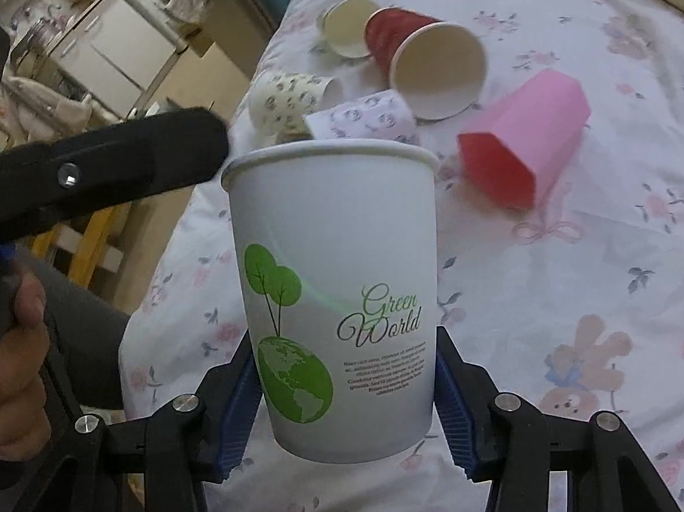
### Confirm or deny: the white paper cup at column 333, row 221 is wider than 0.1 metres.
No.

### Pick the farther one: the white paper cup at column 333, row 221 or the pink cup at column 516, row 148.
The pink cup.

